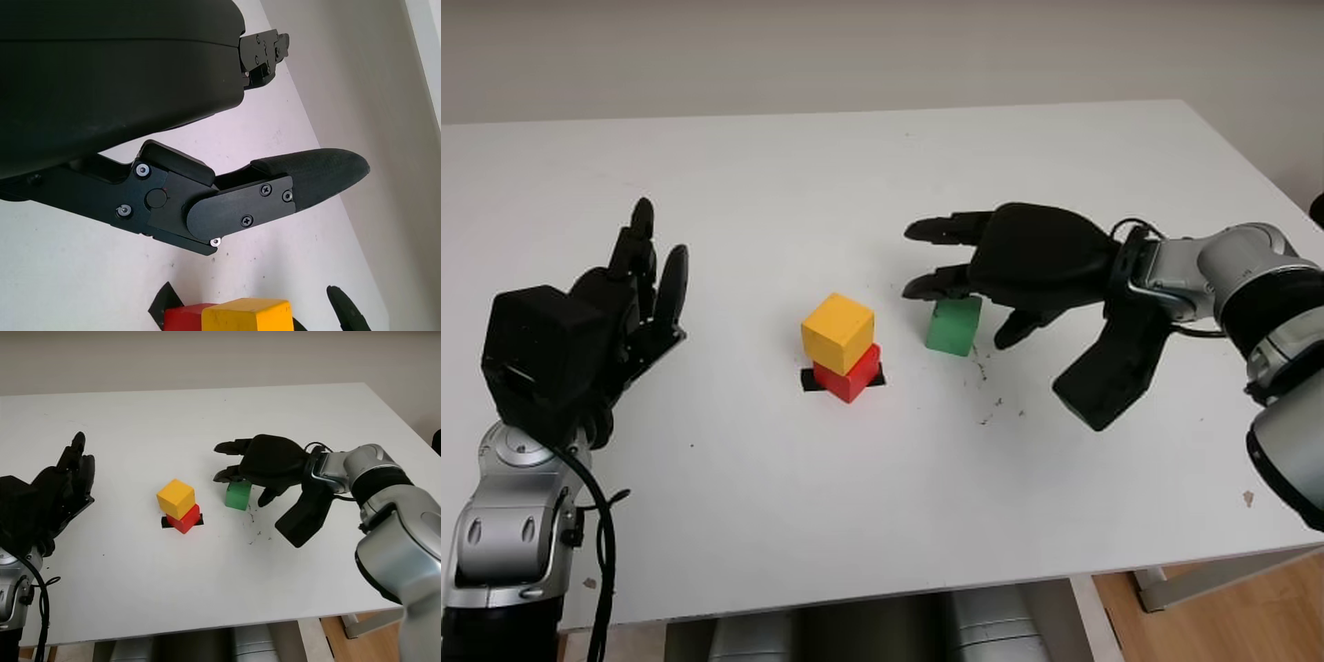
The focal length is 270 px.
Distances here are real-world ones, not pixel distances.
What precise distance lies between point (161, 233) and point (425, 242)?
766 millimetres

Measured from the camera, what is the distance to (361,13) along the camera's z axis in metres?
0.44

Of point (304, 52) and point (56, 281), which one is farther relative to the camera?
point (304, 52)

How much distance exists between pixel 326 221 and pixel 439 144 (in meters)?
0.25

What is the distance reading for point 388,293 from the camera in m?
0.77

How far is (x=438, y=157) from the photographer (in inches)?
19.90

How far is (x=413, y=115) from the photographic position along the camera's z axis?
486mm

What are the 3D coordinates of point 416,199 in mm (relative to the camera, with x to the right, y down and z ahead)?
(427, 81, 582)

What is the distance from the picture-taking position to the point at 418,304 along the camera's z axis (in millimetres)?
761

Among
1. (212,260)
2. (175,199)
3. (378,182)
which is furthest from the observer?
(378,182)

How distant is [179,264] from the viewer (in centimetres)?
24.1

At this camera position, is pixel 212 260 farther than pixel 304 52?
No

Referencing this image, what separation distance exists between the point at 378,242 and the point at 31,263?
0.75 m

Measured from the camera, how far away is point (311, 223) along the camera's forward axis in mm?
479

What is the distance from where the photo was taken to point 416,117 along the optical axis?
0.49 m

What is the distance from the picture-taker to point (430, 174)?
1.759 ft

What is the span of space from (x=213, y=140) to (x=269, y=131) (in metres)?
0.14

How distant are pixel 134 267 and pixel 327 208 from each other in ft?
1.49

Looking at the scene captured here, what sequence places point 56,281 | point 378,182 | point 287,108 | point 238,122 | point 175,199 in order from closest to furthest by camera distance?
1. point 175,199
2. point 56,281
3. point 238,122
4. point 287,108
5. point 378,182

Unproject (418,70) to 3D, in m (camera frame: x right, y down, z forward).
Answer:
(0.328, -0.151, 0.442)

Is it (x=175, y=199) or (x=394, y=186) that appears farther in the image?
(x=394, y=186)

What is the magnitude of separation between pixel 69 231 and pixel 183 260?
0.348ft

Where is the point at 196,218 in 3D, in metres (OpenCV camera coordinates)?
(-0.007, 0.017, 0.083)
